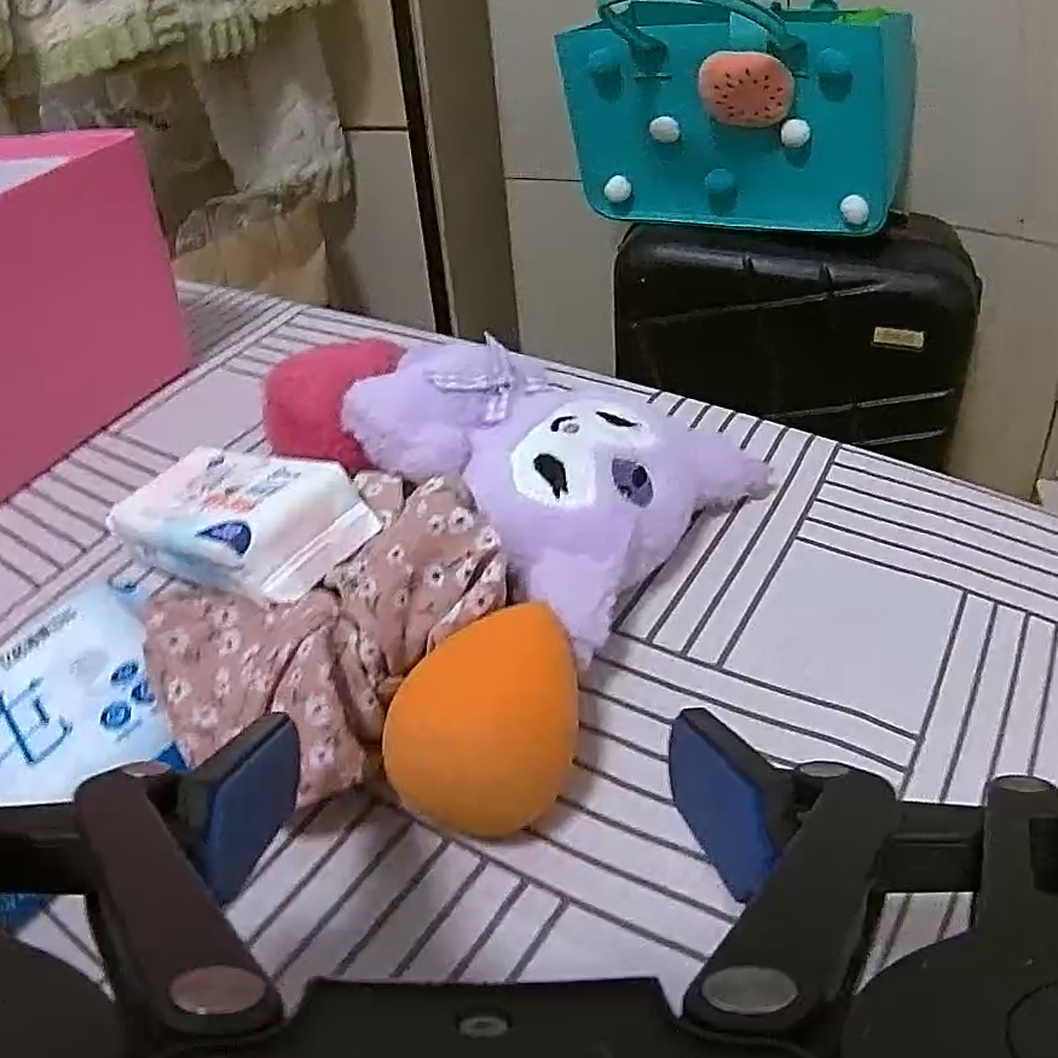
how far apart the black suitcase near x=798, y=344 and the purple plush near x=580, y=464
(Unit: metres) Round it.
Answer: ~0.63 m
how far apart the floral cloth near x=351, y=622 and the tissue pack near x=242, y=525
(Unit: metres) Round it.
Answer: ~0.05 m
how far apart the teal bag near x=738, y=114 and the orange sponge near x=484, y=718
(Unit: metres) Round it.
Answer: ~0.68 m
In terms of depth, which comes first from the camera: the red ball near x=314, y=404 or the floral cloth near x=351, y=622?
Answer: the floral cloth
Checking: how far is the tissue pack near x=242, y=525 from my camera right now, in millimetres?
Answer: ~224 mm
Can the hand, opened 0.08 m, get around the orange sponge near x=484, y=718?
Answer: yes
